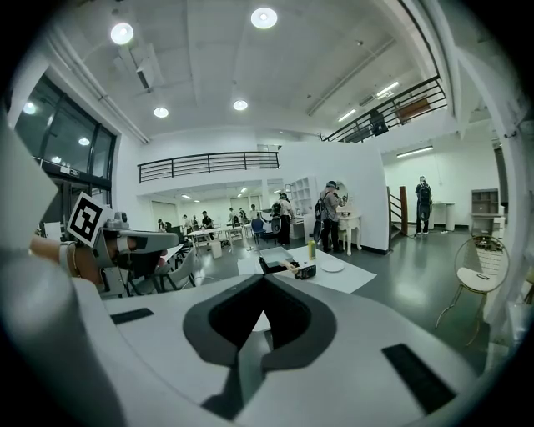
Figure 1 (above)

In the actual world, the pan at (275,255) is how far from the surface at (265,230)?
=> ~3.42 m
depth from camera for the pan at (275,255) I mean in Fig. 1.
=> ~0.82 m
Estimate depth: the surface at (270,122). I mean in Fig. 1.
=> ~5.34 m
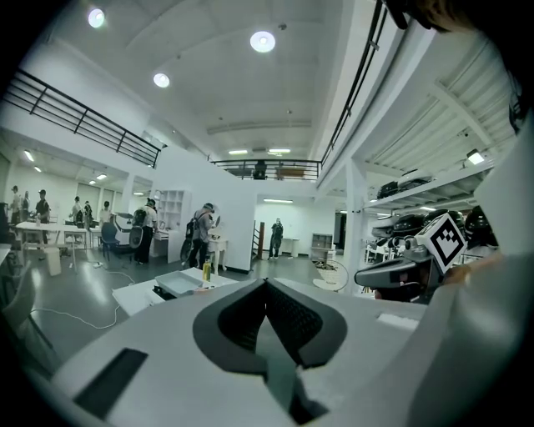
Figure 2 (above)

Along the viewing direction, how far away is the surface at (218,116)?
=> ~4.92 m
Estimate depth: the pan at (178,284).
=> ~0.53 m
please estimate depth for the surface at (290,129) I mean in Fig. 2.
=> ~5.50 m
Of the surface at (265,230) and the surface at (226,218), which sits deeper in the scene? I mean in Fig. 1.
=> The surface at (226,218)
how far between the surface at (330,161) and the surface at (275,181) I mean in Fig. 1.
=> ~3.08 m
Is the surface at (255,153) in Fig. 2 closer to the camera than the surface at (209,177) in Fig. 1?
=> No
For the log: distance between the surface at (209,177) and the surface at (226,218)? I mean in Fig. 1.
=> ~2.64 m
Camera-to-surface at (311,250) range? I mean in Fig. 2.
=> ~4.99 m
